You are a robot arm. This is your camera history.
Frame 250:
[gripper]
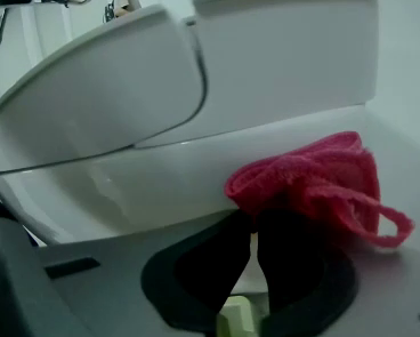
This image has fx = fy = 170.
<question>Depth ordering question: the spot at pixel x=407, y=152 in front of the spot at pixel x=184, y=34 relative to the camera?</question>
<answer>No.</answer>
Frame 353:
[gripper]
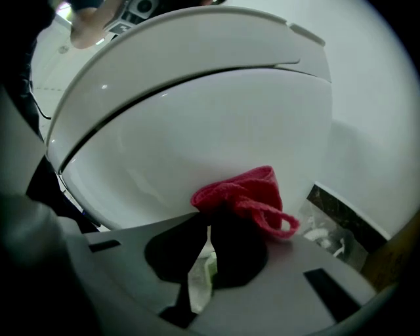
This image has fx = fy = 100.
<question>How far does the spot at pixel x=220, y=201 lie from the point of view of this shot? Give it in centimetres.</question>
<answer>The spot at pixel x=220, y=201 sits about 10.1 cm away.</answer>
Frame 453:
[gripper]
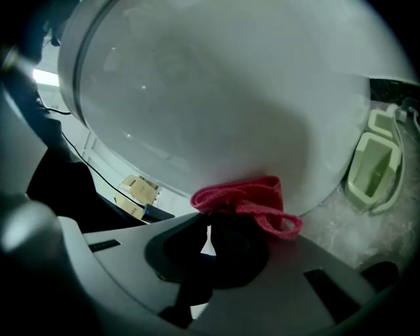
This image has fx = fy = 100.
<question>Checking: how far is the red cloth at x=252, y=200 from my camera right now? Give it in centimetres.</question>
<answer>That's 10.0 cm.</answer>
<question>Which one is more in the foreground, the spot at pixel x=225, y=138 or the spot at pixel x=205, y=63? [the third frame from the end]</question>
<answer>The spot at pixel x=205, y=63, I think.</answer>
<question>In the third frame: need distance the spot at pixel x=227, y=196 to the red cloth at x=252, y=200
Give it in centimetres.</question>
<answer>approx 2.9 cm</answer>
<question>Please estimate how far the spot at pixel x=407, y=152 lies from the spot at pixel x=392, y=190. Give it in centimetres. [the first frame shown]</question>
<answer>About 7.3 cm.</answer>
